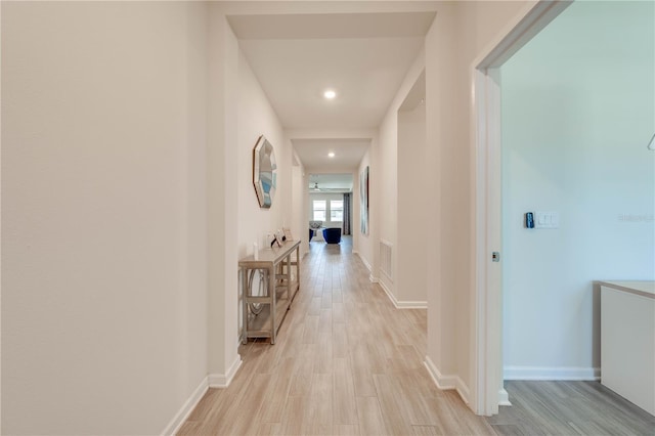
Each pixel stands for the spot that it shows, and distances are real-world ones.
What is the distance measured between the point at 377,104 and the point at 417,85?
3.45 feet

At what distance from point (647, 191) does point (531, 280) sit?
3.30 ft

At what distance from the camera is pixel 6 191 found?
667 millimetres

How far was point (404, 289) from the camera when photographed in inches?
129

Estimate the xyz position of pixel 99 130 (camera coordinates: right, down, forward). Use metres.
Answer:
(-0.80, -0.31, 0.92)

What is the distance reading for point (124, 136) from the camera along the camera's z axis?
1028 mm

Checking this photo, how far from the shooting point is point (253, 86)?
2805mm

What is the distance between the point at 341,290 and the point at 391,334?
61.4 inches

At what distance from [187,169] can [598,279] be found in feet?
9.13

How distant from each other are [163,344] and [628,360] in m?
2.69

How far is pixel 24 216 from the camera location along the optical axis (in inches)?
27.6

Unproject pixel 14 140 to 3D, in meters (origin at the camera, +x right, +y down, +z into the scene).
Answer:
(-0.82, -0.20, 0.69)

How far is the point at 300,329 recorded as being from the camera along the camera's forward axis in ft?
8.64

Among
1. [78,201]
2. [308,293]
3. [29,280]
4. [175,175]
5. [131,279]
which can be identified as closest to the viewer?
[29,280]

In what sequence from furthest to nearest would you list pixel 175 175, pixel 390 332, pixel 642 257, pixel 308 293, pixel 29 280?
pixel 308 293, pixel 390 332, pixel 642 257, pixel 175 175, pixel 29 280

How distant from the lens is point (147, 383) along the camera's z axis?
1.16 metres

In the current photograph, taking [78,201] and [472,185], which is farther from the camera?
[472,185]

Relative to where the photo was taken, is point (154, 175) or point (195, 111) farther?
point (195, 111)

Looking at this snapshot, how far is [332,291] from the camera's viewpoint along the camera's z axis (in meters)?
3.98

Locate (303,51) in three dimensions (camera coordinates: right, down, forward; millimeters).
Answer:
(-223, -1543, 2436)

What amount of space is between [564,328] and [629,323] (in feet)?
1.06

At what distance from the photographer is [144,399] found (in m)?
1.14

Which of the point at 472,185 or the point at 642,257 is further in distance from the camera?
the point at 642,257
